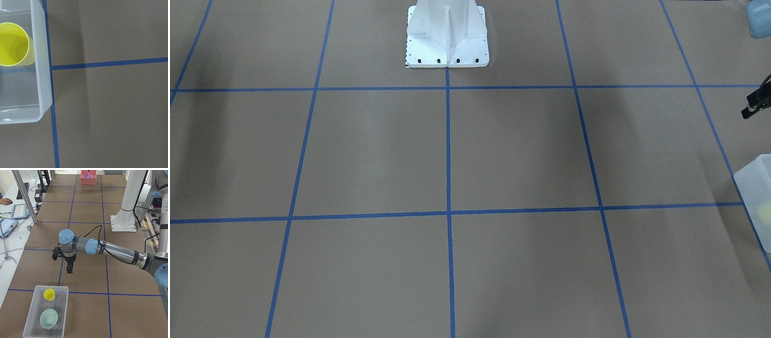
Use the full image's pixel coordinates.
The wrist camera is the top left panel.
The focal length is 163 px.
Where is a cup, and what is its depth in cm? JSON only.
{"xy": [7, 45], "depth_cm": 33.5}
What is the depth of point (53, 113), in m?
0.369
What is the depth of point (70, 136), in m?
0.369
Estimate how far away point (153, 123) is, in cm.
36.9
